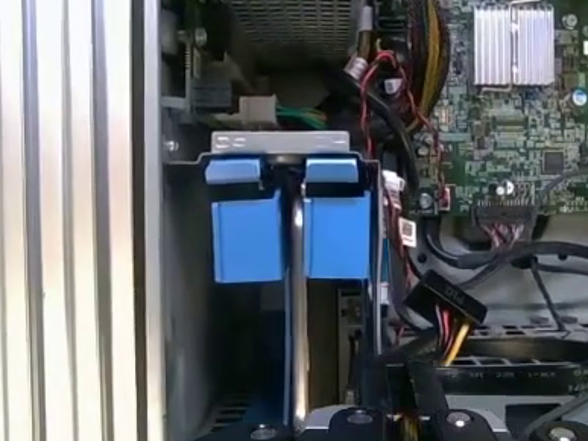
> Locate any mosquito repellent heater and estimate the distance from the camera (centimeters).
I don't see the mosquito repellent heater anywhere in the frame.
